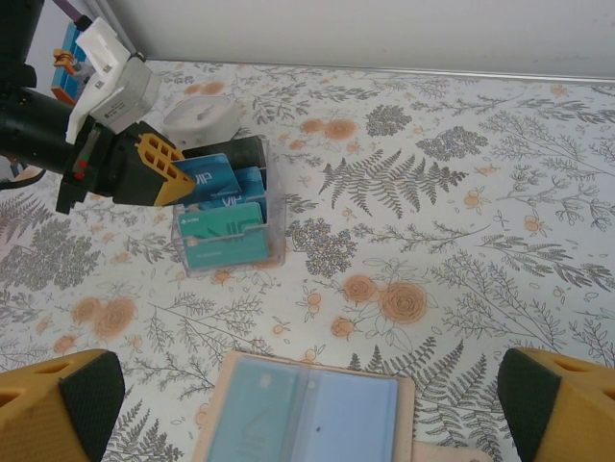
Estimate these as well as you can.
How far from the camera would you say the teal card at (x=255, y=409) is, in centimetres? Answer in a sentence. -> The range from the camera to the teal card at (x=255, y=409) is 29.7 centimetres.
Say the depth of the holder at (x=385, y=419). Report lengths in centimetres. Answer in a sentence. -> The camera sees the holder at (x=385, y=419) at a depth of 27.2 centimetres.
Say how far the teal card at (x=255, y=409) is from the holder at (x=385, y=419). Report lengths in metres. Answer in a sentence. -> The vector from the teal card at (x=255, y=409) to the holder at (x=385, y=419) has a length of 0.101 metres.
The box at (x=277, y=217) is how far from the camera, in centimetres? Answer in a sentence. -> The box at (x=277, y=217) lies at roughly 40.4 centimetres from the camera.
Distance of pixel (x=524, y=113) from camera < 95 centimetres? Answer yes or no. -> yes
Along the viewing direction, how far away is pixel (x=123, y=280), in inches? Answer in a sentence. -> From the viewpoint of this photo, pixel (x=123, y=280) is 16.5 inches away.
